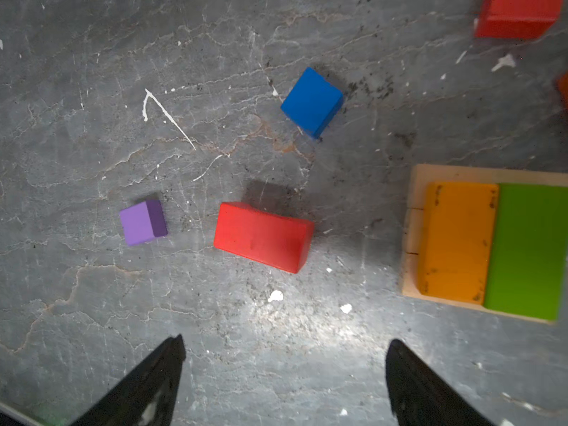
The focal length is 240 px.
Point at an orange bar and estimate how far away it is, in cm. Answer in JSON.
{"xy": [457, 244], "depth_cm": 12.2}
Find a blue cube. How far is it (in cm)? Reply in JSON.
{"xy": [311, 101], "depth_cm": 15.3}
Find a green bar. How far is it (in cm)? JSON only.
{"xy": [531, 250], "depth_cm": 11.3}
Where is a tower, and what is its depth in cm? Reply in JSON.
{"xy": [494, 240], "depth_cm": 11.8}
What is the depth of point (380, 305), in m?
0.162
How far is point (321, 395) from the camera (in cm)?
17.6
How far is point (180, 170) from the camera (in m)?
0.200
